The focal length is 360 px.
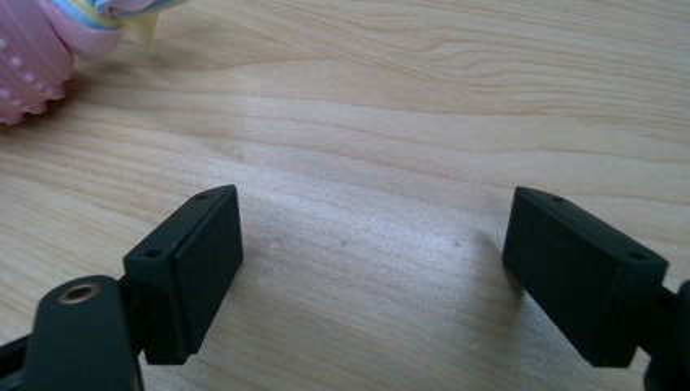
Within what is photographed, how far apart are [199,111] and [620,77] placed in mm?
160

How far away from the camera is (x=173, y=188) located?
113 millimetres

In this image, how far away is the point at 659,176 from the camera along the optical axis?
0.376ft

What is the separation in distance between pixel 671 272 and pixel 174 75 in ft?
0.58

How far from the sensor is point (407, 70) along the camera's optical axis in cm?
13.6

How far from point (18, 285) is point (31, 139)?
0.05m

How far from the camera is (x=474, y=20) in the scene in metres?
0.15

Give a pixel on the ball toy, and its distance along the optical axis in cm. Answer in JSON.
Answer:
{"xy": [33, 56], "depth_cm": 10.6}

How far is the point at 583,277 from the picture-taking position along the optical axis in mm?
65

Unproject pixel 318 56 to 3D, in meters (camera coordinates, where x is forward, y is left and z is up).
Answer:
(0.140, 0.010, 0.055)

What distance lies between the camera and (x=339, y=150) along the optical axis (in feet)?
0.39

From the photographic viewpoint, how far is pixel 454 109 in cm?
12.7

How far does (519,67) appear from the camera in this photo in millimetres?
137

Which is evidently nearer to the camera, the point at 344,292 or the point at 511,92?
the point at 344,292

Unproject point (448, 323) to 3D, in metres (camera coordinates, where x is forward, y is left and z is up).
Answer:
(0.094, -0.028, -0.034)

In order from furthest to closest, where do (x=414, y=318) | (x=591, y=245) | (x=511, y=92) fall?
1. (x=511, y=92)
2. (x=414, y=318)
3. (x=591, y=245)

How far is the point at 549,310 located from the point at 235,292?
3.05 inches

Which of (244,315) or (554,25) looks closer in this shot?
(244,315)
